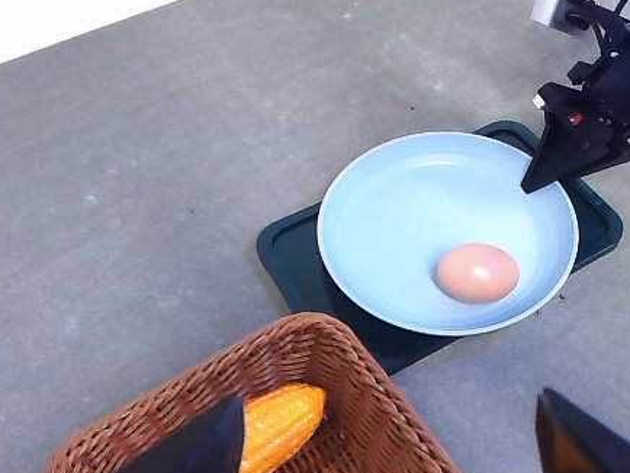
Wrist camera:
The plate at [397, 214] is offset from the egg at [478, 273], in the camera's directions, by 6.0 centimeters to the left, 4.8 centimeters up and 7.2 centimeters forward.
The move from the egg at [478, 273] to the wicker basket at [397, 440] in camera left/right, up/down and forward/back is 6.0 centimeters to the left, 9.6 centimeters down and 9.4 centimeters back.
